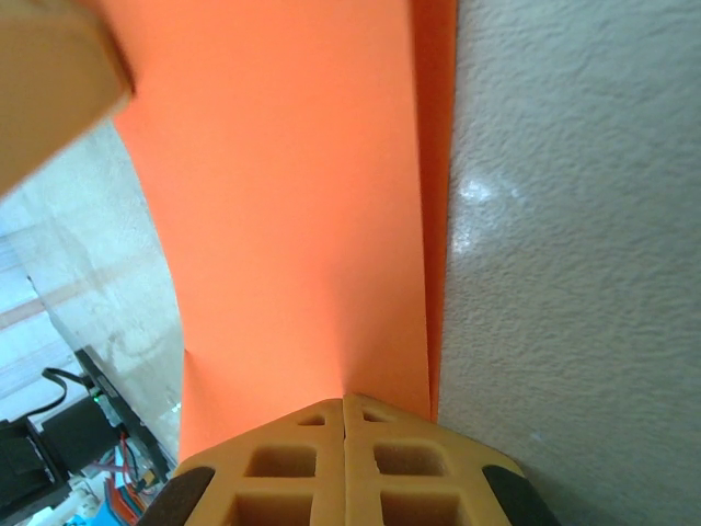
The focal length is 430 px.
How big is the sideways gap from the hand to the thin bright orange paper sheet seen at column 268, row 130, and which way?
left by 0.014 metres
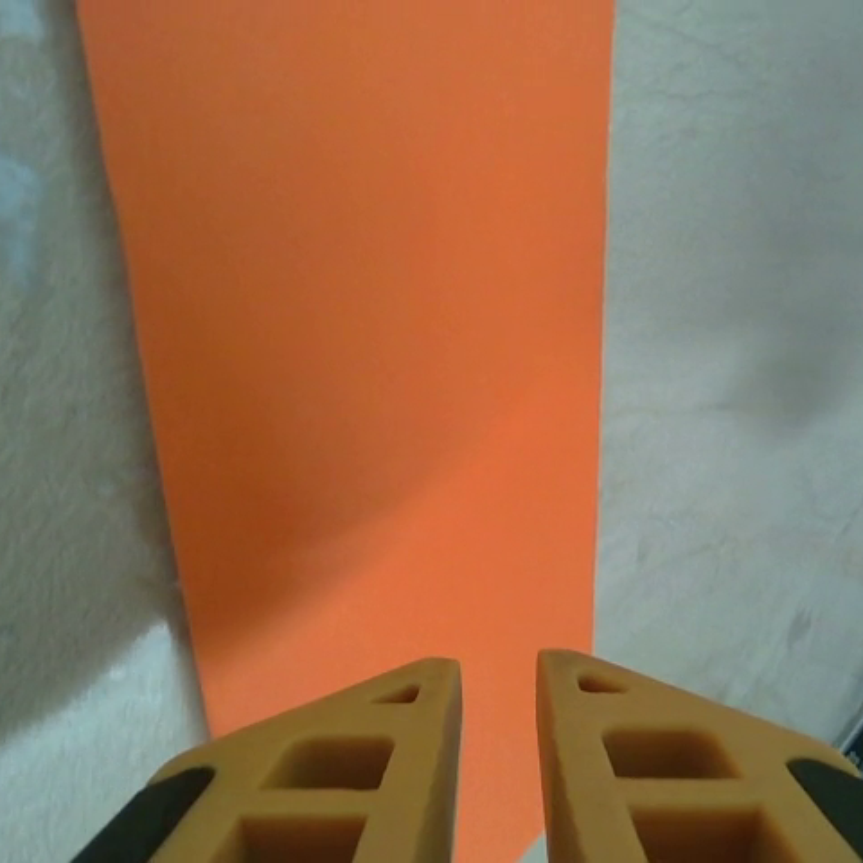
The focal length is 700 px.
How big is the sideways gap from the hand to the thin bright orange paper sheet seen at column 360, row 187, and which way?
left by 0.020 metres
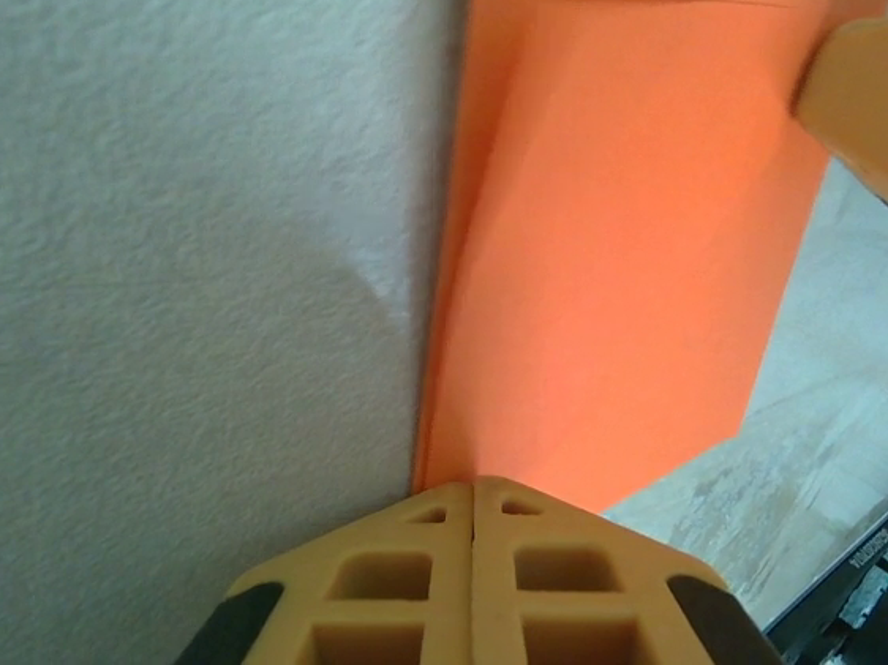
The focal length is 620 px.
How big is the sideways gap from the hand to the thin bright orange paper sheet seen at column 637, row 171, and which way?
right by 0.024 metres
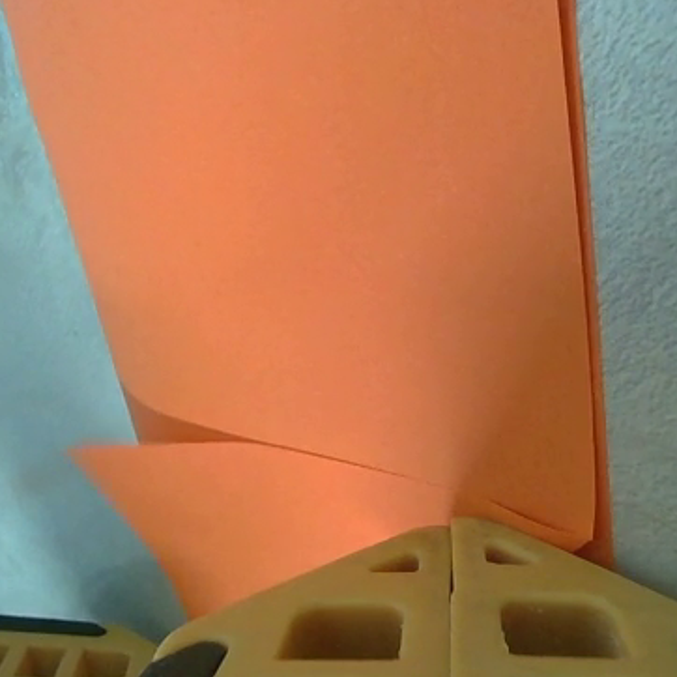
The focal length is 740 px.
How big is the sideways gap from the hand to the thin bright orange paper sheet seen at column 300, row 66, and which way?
left by 0.018 metres
